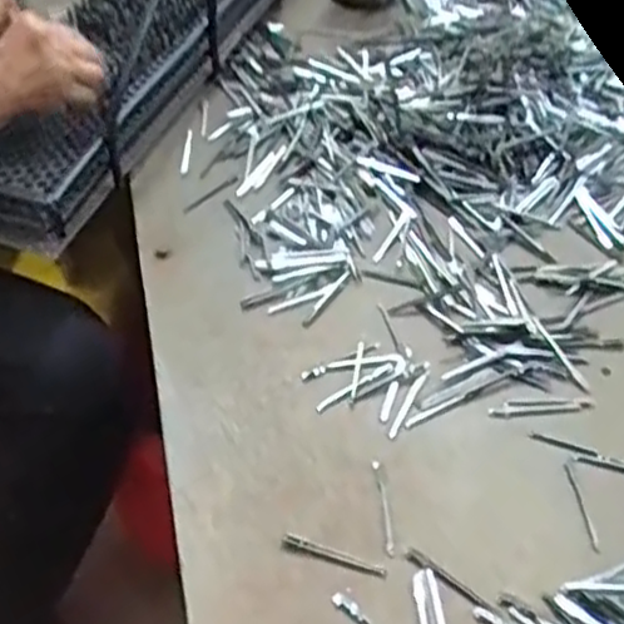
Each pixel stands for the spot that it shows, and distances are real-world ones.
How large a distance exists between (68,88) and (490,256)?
1.244ft

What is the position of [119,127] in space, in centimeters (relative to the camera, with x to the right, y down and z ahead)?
(-16.5, -15.9, 72.3)

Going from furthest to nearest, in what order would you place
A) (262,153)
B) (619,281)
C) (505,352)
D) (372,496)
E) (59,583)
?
(59,583) → (262,153) → (619,281) → (505,352) → (372,496)

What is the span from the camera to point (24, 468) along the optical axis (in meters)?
0.818

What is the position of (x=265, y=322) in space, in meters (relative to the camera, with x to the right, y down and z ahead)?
(-0.037, 0.008, 0.669)

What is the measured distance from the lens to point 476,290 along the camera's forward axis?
69.0cm

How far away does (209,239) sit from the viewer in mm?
725

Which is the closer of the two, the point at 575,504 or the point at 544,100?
the point at 575,504

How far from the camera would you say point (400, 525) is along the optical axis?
1.790 feet

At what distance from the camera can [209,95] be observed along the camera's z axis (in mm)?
880

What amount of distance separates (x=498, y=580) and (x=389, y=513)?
0.079 meters

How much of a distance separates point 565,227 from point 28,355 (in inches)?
19.86

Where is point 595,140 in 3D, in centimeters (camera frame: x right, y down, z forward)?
(28.6, -17.2, 83.1)

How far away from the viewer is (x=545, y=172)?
79.6cm

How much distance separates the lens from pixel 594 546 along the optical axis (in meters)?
0.543

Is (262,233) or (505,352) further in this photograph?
(262,233)

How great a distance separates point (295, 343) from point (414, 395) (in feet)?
0.331

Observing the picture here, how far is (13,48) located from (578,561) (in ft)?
1.793

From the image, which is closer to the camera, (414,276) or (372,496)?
(372,496)

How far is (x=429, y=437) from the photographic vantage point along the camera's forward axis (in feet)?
1.955

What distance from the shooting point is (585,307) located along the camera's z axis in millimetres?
685

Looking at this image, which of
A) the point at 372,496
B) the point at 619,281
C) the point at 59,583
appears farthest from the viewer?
the point at 59,583

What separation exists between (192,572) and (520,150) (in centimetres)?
50.5
